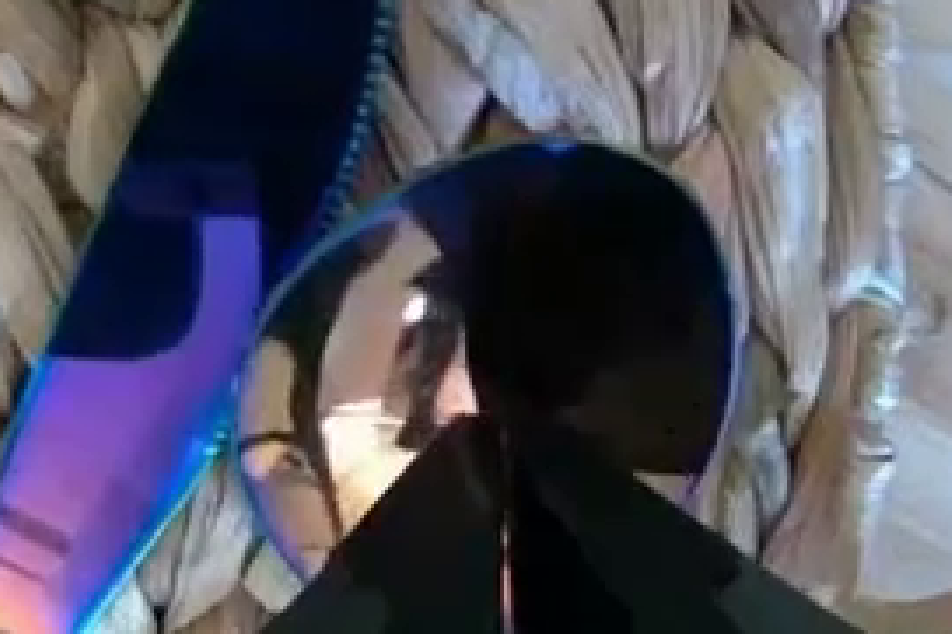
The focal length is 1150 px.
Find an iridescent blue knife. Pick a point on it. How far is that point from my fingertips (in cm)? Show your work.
Where the fingertips would meet: at (516, 464), depth ≈ 10.9 cm
Iridescent blue knife: at (243, 152), depth ≈ 10.2 cm
Forward = object depth - fingertip depth = 10.2 - 10.9 = -0.7 cm
Right of the fingertips ≈ -2.5 cm
Down from the fingertips ≈ -2.9 cm
Total distance = √(forward² + right² + down²) = √((-0.7)² + (-2.5)² + (-2.9)²) = 3.9 cm
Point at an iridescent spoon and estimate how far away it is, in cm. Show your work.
Pixel: (516, 299)
Edge pixels: (241, 393), (729, 294)
Apparent size = √((729 - 241)² + (393 - 294)²) = 498 px
Actual size ≈ 4.7 cm
Depth = focal length × actual size / apparent size = 1150 × 4.7 / 498 = 10.9 cm
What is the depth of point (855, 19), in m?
0.11
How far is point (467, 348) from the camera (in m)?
0.11
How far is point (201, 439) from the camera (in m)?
0.11
